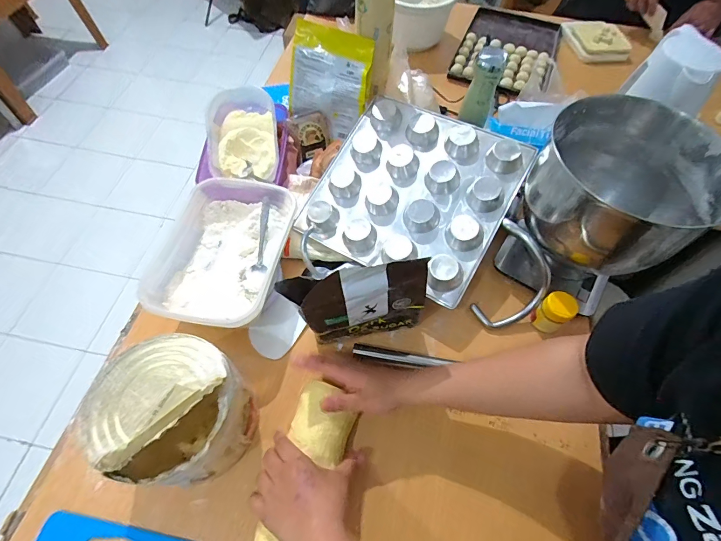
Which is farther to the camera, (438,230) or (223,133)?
(223,133)

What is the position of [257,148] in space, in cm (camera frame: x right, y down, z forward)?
(-19.4, -23.2, 69.9)

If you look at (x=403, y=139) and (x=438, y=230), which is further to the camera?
(x=403, y=139)

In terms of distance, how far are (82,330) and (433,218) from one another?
1.32 m

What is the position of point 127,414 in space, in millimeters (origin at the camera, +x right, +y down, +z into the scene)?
(-244, 151, 387)

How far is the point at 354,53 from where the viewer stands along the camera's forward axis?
63.5 cm

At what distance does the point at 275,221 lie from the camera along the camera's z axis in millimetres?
596

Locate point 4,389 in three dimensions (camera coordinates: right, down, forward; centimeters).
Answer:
(-113.9, 38.0, 118.3)

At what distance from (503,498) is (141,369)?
0.47 m

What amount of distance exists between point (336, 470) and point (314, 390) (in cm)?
9.6

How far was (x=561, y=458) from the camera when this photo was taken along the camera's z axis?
495mm

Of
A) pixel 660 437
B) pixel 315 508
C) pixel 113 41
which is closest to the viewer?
pixel 660 437

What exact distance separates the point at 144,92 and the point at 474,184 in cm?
208.4

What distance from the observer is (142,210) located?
152.2 centimetres

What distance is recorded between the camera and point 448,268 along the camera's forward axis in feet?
1.74

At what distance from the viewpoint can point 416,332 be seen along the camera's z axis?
0.58 metres

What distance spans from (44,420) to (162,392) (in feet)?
3.65

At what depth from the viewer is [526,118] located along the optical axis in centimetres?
65.4

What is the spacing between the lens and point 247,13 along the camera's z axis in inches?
84.30

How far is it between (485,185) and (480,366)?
0.29m

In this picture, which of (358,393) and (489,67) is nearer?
(358,393)

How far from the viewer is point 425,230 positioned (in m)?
0.59

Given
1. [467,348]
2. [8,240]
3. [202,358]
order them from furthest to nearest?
[8,240] > [467,348] > [202,358]
